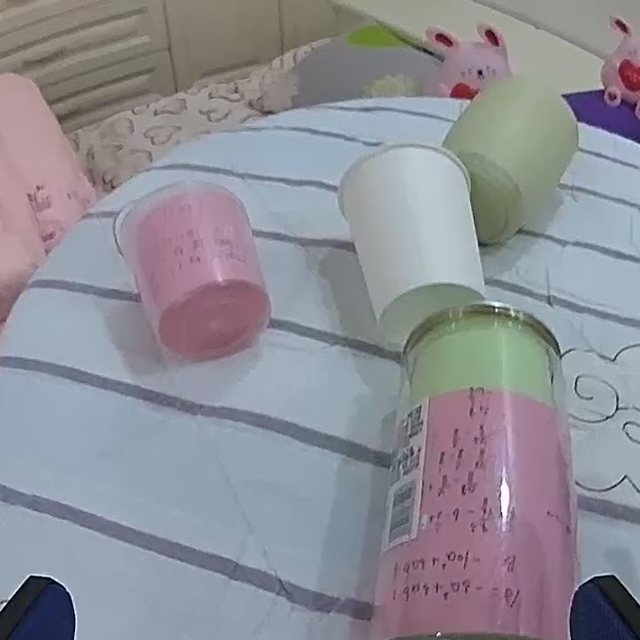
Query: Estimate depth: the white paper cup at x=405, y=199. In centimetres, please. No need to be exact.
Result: 27 cm
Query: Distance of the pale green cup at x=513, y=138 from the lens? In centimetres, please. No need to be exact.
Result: 31 cm
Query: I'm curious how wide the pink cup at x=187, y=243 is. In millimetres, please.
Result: 58 mm
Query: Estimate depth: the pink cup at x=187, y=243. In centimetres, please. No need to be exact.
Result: 26 cm
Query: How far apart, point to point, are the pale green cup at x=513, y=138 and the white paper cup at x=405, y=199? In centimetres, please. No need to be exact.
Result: 10 cm
